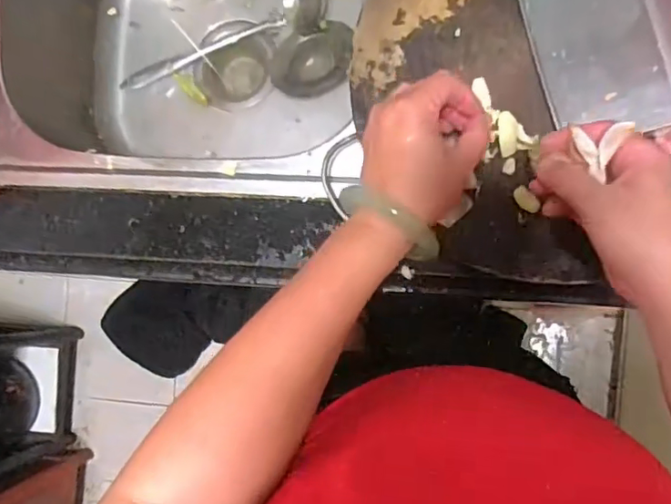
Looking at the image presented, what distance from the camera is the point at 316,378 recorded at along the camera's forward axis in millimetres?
322

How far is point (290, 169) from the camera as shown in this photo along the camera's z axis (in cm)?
50.8

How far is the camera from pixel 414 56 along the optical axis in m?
0.45

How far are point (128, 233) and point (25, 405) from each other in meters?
0.93

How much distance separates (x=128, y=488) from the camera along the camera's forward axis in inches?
10.87

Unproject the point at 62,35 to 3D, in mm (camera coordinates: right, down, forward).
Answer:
(-319, -250, 655)

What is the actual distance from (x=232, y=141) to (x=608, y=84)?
1.432 feet

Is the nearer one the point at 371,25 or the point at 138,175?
the point at 371,25

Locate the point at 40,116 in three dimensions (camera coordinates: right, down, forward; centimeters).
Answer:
(-33.0, -14.9, 62.0)

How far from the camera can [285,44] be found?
69.6 centimetres

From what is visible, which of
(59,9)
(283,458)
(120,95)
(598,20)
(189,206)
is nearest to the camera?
(283,458)

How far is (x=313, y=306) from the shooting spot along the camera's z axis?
32.2 cm

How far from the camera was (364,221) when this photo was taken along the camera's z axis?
341 mm

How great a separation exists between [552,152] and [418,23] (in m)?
0.16

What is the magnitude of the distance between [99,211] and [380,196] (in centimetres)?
30.4

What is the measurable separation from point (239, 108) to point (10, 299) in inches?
40.85

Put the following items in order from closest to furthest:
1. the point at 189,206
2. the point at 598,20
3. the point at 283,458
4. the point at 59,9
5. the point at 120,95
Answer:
the point at 283,458 → the point at 598,20 → the point at 189,206 → the point at 59,9 → the point at 120,95

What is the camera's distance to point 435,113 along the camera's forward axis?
13.83 inches

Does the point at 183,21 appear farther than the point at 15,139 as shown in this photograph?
Yes

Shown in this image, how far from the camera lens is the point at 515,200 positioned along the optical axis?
1.388ft

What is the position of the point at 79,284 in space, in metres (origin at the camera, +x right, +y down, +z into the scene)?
(-0.638, 0.085, 1.348)

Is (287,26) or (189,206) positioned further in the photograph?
(287,26)

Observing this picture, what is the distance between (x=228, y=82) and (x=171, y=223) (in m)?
0.30
